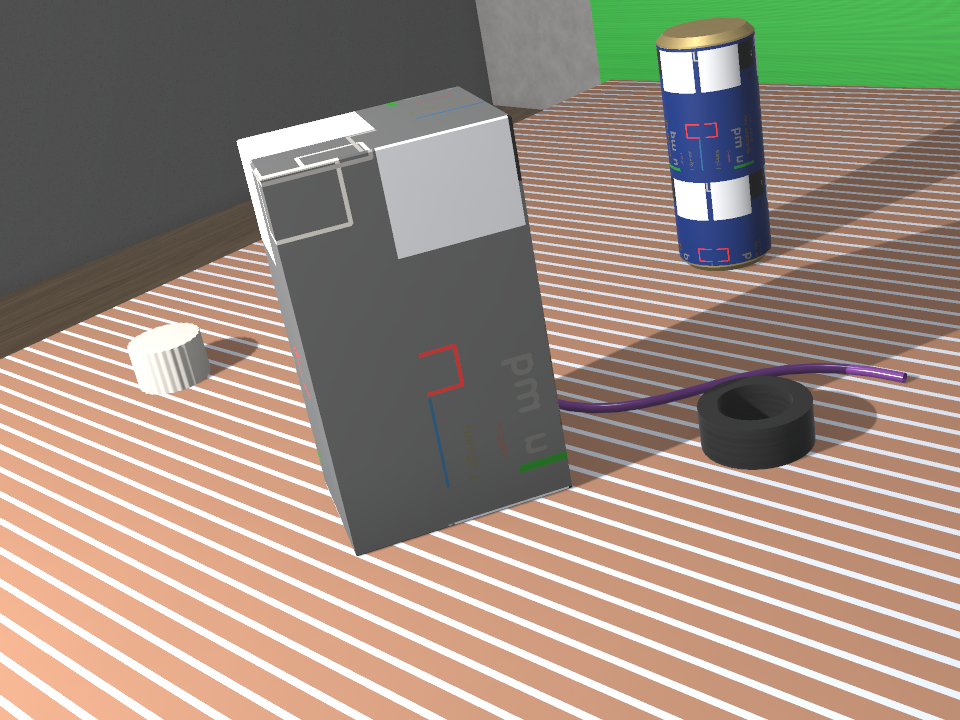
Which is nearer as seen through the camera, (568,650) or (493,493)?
(568,650)

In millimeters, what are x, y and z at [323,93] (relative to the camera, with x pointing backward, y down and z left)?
(-4145, -888, 522)

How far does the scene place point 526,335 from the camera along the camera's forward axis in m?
0.49

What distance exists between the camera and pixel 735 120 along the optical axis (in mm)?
672

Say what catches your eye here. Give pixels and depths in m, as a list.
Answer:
- can (715, 142): 0.676 m
- box (412, 311): 0.475 m

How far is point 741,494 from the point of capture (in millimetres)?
500

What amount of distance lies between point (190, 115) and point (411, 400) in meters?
3.55

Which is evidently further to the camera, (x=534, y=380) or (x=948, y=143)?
(x=948, y=143)

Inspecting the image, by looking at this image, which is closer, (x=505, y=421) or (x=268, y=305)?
(x=505, y=421)

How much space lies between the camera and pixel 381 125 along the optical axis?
478 mm

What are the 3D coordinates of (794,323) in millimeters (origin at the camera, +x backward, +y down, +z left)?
(-634, -19, -160)

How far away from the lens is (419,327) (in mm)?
479

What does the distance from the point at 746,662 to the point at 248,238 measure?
11.089ft

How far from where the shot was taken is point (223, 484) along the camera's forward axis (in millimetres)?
583

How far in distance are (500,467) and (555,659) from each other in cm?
10.4

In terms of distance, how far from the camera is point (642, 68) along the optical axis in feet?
3.78

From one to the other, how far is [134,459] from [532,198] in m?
0.38

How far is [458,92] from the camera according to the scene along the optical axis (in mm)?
507
